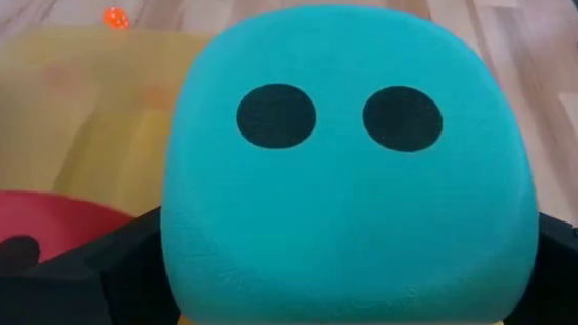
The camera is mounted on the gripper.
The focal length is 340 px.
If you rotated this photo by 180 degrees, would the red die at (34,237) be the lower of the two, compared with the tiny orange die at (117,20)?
no
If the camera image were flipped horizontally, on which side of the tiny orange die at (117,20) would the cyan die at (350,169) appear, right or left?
left
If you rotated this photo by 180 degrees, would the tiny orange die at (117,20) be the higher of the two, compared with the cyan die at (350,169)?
no
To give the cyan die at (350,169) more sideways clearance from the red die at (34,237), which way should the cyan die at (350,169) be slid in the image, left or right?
right
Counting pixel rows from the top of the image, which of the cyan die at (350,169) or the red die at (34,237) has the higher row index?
the red die
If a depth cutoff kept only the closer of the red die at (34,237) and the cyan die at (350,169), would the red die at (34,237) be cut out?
yes
